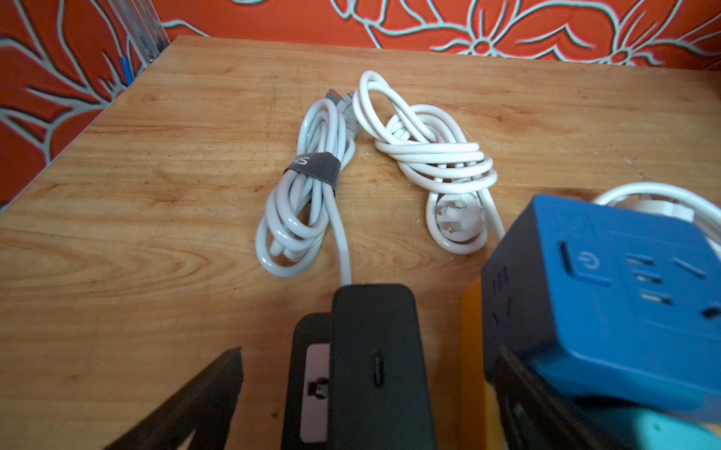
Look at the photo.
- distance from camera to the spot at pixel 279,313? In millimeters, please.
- 156 mm
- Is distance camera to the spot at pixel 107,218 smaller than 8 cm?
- no
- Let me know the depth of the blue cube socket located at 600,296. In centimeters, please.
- 7.7 cm
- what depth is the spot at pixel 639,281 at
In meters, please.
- 0.080 m
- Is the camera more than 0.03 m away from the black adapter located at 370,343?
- yes
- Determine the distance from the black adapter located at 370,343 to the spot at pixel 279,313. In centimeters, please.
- 10.0 cm
